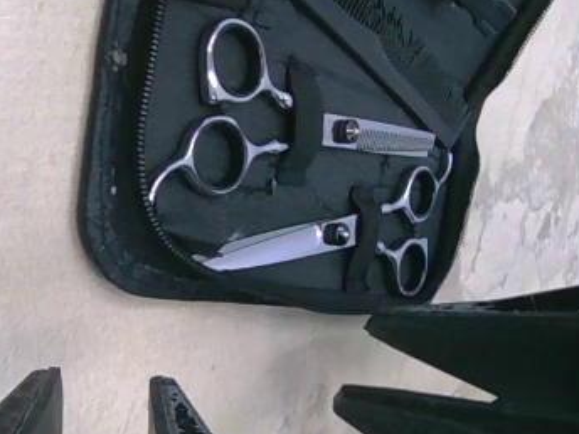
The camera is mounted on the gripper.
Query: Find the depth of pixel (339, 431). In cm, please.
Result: 31.3 cm
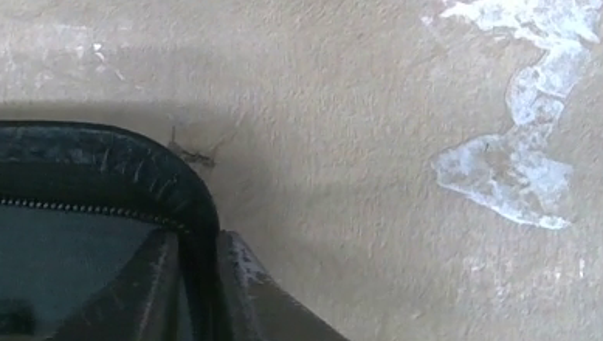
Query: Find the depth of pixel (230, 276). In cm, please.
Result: 11.2 cm
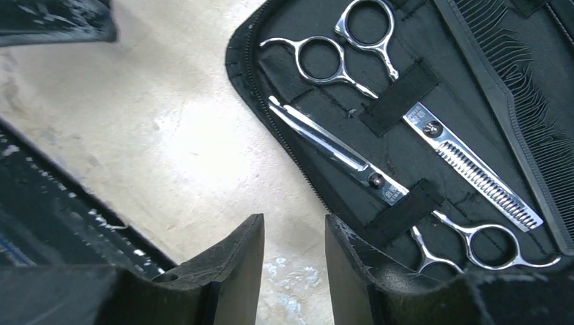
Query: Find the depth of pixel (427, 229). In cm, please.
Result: 16.2 cm
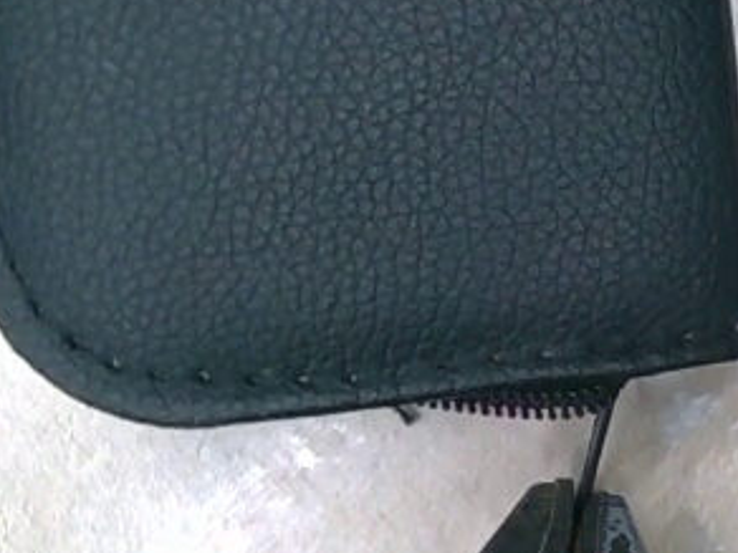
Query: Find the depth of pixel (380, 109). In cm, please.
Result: 12.9 cm
